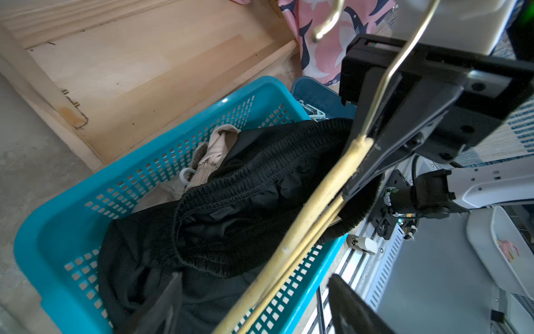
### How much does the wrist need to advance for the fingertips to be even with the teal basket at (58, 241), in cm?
5.5 centimetres

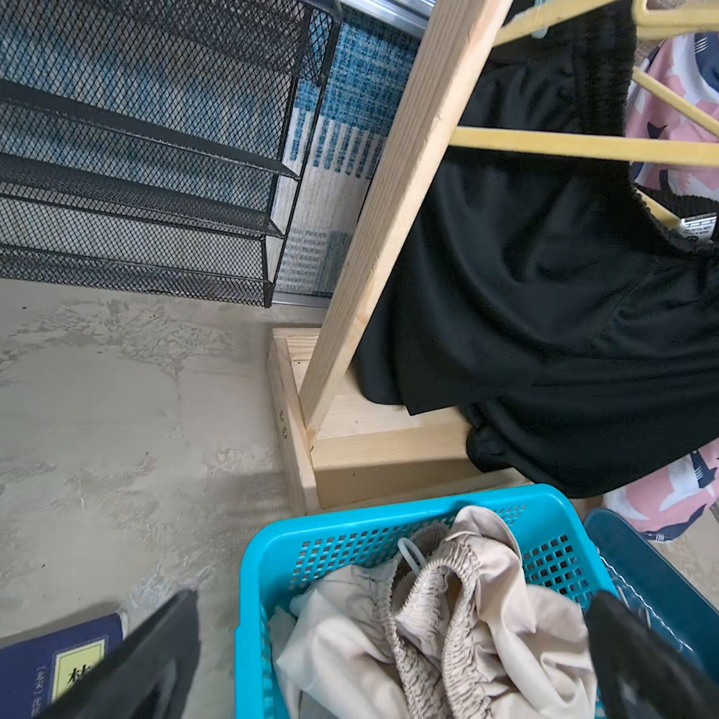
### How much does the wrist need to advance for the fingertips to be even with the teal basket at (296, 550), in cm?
15.6 centimetres

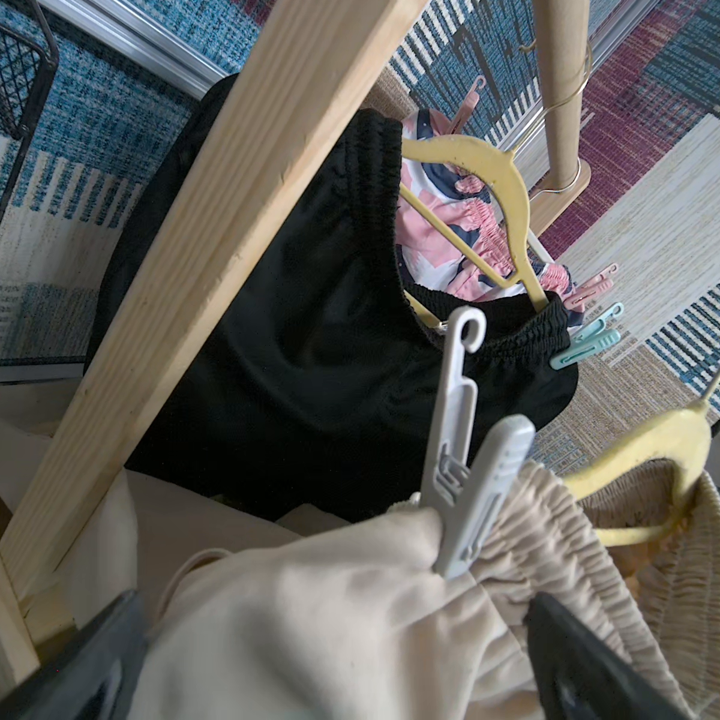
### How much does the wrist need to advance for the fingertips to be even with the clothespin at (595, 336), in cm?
25.7 centimetres

